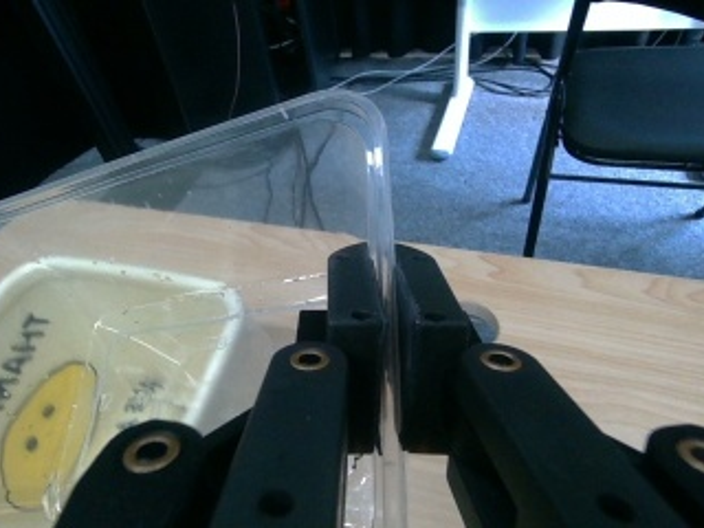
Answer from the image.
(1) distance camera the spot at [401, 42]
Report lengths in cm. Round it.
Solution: 204 cm, roughly.
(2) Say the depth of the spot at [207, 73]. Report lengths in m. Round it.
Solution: I'd say 1.41 m.
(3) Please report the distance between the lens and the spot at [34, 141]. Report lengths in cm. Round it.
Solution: Roughly 136 cm.
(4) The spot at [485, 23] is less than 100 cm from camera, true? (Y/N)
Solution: N
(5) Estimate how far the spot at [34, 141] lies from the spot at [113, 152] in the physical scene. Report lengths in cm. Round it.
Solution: Somewhere around 22 cm.
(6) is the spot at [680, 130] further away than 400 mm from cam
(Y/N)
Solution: Y
